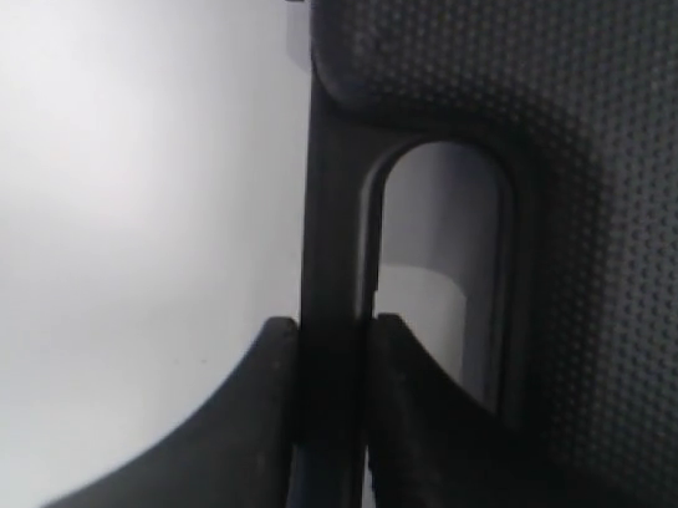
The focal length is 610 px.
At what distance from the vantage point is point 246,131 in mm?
171

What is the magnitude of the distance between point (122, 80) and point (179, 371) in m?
0.09

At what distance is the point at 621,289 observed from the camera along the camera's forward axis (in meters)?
0.10

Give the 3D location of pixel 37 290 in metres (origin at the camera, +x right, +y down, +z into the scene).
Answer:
(-0.091, 0.011, 0.186)

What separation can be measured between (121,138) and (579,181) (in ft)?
0.43

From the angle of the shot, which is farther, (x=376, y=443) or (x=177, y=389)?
(x=177, y=389)

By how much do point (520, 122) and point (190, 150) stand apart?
0.11 m

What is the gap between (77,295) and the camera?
0.18 meters

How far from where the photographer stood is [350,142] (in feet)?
0.36

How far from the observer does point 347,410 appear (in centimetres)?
11.6

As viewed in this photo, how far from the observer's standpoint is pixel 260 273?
0.17 meters

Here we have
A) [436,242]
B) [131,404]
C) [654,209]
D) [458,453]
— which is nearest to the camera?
[458,453]

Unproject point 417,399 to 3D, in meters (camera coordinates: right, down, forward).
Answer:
(0.011, 0.020, 0.086)

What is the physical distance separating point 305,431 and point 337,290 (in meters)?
0.03

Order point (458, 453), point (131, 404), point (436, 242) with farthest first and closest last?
point (131, 404) > point (436, 242) > point (458, 453)

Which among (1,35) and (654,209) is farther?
(1,35)

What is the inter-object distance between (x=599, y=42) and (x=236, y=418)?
7.5 centimetres

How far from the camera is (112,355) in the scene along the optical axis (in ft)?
0.61

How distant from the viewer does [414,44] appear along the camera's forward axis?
95 millimetres

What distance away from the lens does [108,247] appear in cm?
18.1

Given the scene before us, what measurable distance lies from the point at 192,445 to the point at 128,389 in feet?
0.41

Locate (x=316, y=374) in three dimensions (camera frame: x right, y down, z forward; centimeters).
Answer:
(-0.4, 2.2, 11.5)

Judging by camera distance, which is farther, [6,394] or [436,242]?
[6,394]
